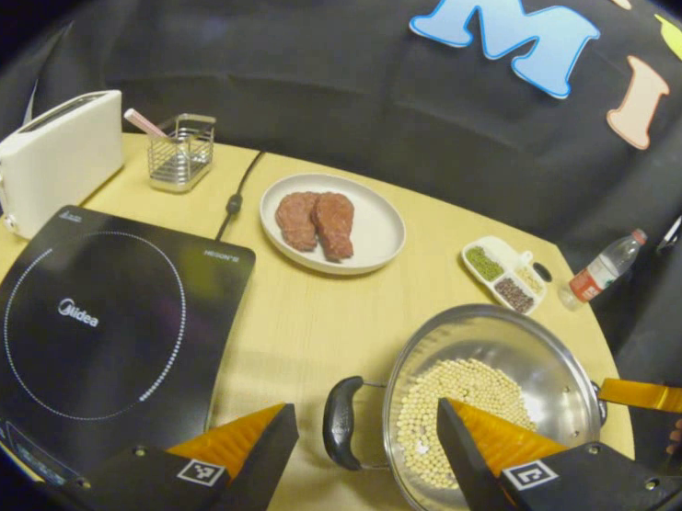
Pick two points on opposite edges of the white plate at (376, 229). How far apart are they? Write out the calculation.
Physical span ≈ 21.7 cm
Edges: (260, 201), (401, 248)
Span in the image = √((401 - 260)² + (248 - 201)²) = 149 px
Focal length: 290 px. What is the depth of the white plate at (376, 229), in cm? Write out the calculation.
Depth = focal length × physical span / span in the image = 290 × 21.7 / 149 = 42.2 cm
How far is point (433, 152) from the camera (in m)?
0.57
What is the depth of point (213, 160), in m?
0.45
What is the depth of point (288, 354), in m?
0.28
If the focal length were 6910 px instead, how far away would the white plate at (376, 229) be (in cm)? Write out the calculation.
Depth = focal length × physical span / span in the image = 6910 × 21.7 / 149 = 1006.4 cm
